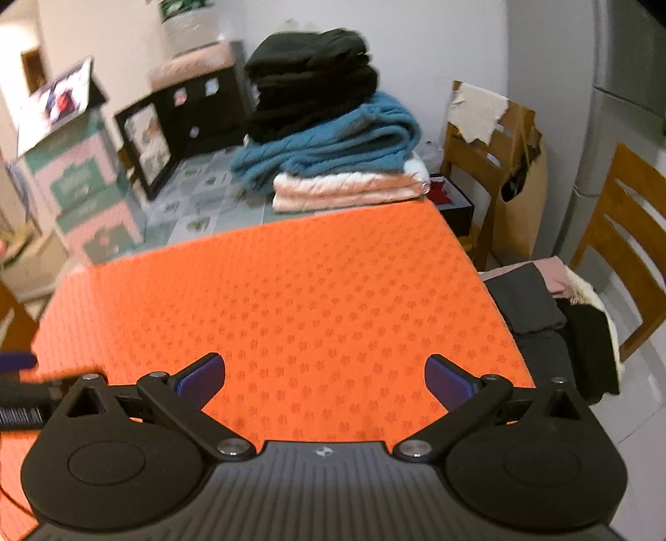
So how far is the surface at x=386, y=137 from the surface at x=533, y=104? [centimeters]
90.3 centimeters
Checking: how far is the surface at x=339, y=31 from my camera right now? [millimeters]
437 millimeters
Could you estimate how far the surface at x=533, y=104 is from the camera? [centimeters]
83.7 centimeters
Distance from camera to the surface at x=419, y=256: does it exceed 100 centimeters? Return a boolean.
false
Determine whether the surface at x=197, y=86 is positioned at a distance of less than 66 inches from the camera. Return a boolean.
true
